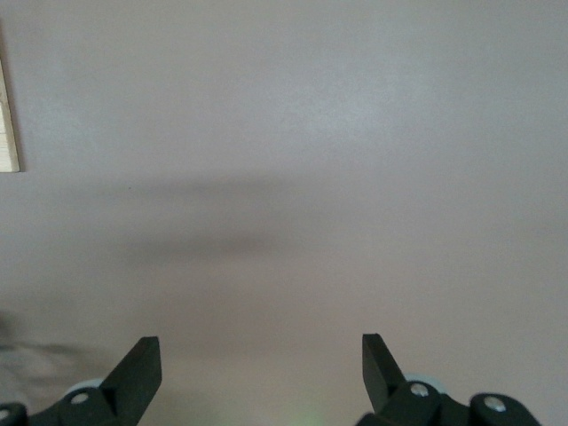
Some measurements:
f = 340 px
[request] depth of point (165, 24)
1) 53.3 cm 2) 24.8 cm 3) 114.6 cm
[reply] 1) 53.3 cm
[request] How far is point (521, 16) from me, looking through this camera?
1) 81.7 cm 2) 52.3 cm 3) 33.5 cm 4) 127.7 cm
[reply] 2) 52.3 cm
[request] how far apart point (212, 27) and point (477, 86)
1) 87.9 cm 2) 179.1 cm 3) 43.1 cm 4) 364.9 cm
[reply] 3) 43.1 cm
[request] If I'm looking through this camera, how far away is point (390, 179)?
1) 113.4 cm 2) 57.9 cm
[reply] 2) 57.9 cm
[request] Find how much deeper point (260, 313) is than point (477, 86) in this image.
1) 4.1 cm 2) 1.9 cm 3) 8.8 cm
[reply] 3) 8.8 cm
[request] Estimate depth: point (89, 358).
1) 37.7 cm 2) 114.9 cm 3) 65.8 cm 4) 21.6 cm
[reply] 3) 65.8 cm
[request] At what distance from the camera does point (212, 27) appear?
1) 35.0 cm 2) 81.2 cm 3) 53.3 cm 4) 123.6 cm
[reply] 3) 53.3 cm
